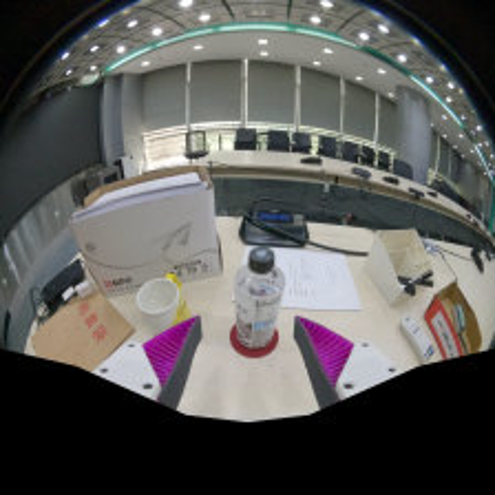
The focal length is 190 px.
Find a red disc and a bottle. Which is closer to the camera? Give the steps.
Red disc: pixel (244, 352), depth ≈ 30.1 cm
Bottle: pixel (259, 286), depth ≈ 22.4 cm
Comparison: 22.4 < 30.1
Answer: bottle
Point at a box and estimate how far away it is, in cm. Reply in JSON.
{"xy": [122, 248], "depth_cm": 32.1}
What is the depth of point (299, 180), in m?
1.553
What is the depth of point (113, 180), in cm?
288.3
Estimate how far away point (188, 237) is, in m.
0.366
